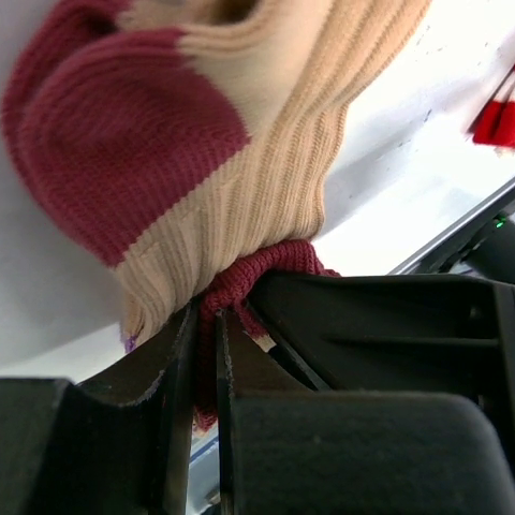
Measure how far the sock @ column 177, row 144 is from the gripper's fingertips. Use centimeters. 7.3
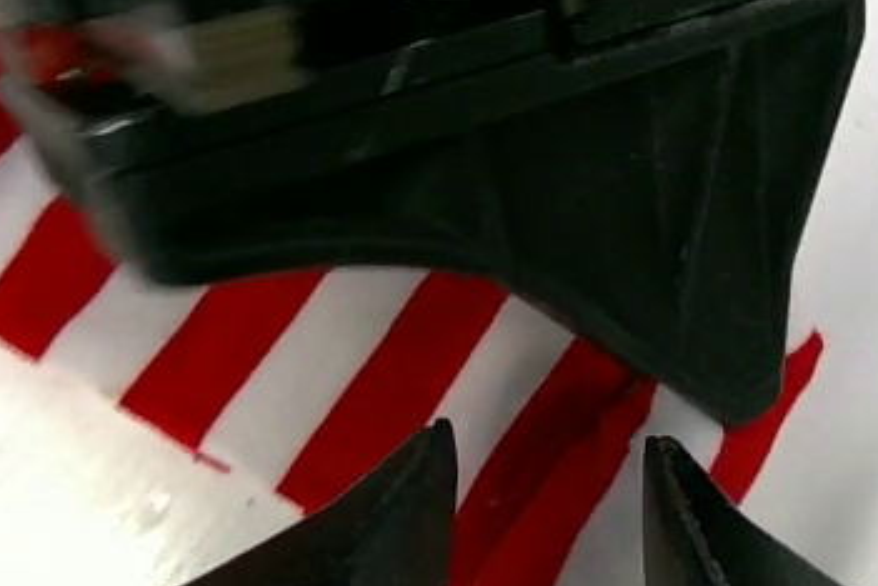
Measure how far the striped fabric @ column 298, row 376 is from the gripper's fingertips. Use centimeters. 6.5
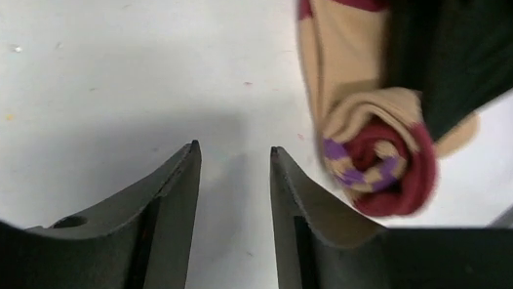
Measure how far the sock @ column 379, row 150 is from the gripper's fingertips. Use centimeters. 7.5
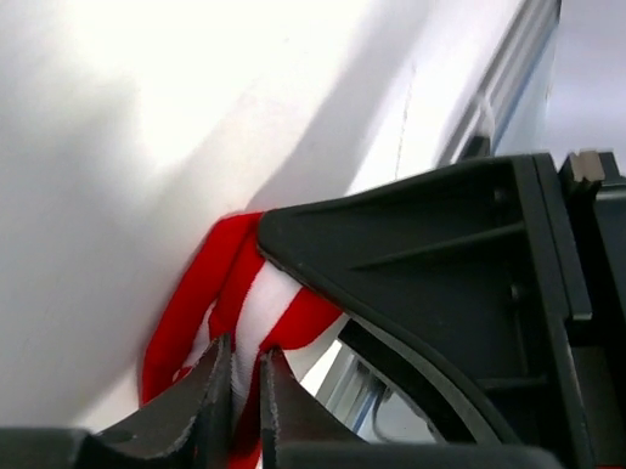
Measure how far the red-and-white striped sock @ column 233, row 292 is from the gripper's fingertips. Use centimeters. 1.9
